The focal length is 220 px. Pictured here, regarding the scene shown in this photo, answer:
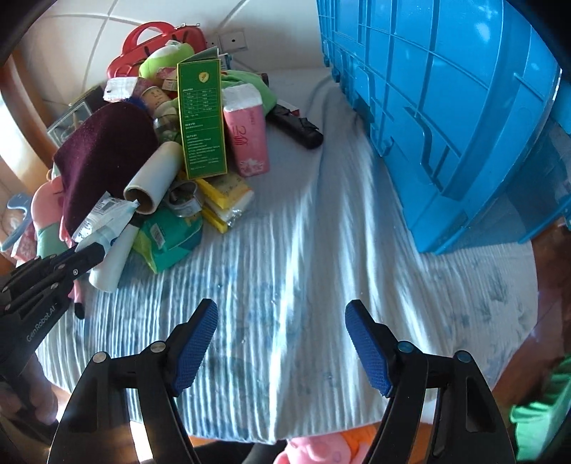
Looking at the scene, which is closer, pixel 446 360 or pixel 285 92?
pixel 446 360

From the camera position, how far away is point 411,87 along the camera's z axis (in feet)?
0.402

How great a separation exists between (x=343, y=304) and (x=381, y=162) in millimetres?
228

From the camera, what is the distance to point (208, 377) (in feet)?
0.625

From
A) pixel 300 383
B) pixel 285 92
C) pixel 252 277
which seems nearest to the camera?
pixel 300 383

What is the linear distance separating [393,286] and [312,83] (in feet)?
1.746

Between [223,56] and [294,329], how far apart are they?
24.57 inches

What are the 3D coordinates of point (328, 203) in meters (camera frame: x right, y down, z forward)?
(0.061, -0.049, 0.274)

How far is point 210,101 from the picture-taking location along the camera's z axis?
210 millimetres

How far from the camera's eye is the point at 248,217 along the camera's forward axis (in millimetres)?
277

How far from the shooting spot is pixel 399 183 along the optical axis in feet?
0.835

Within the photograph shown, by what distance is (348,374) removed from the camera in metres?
0.179

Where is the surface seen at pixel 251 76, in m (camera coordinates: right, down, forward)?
(-0.059, -0.329, 0.343)

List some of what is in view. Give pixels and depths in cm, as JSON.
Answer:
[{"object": "desk", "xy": [304, 267], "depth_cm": 23.7}]

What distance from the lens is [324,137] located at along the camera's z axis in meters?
0.340

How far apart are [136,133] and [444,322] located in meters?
0.446

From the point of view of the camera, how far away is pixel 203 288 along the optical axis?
238 millimetres

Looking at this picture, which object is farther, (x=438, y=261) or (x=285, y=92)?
(x=285, y=92)
